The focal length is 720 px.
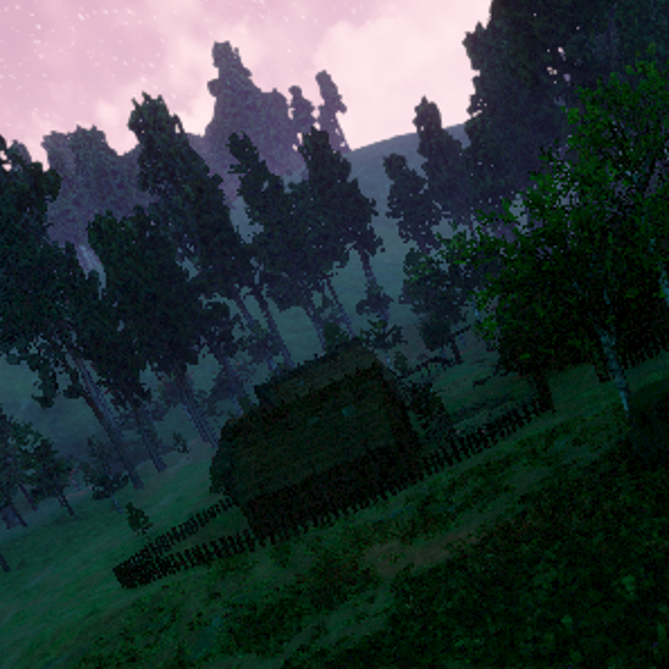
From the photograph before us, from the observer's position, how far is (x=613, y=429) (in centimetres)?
3228

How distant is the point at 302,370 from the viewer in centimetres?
7334

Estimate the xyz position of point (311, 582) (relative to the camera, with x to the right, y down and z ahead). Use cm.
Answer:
(-102, 1145, 3161)

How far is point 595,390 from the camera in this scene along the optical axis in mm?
41925

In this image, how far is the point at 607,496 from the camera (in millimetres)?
21631

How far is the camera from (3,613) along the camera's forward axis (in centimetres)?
5811

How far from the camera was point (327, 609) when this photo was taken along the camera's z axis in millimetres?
27810

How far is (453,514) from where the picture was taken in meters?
31.2

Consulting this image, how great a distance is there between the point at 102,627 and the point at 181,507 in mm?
33297

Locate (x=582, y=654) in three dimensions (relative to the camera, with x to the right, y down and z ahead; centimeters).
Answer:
(440, 565, 1167)

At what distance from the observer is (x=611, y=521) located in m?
18.9

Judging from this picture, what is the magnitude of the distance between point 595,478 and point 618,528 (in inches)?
310

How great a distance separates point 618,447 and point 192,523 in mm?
42252

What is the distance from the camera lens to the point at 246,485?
165ft

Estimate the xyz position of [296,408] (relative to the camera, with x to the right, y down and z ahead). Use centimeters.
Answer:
(-269, 577, 5279)
